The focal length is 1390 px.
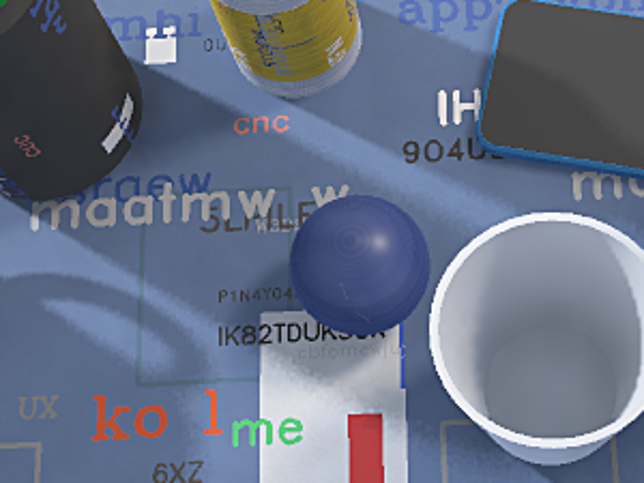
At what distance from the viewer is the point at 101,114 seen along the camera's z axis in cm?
58.6

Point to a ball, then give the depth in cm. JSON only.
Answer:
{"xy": [359, 265], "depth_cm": 53.3}

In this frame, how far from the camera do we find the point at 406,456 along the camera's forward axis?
1.836 feet

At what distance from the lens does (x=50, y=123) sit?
56.2cm

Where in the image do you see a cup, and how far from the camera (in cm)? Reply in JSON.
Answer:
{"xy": [552, 333], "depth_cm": 56.4}

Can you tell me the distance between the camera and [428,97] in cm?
61.6

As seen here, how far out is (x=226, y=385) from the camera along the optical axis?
0.582 metres
